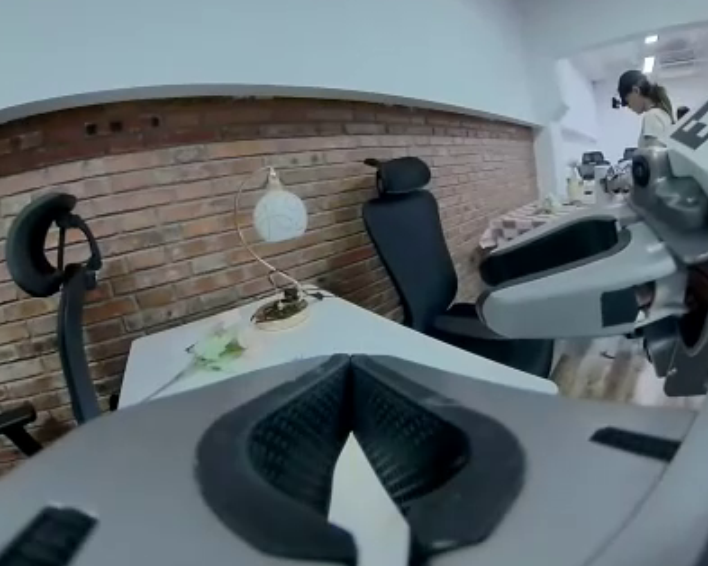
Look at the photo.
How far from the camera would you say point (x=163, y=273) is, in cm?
71.5 cm.
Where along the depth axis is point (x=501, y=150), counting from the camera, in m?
1.786 m.
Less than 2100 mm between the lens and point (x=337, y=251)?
Yes.
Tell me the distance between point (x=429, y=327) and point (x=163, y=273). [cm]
92.4 cm.
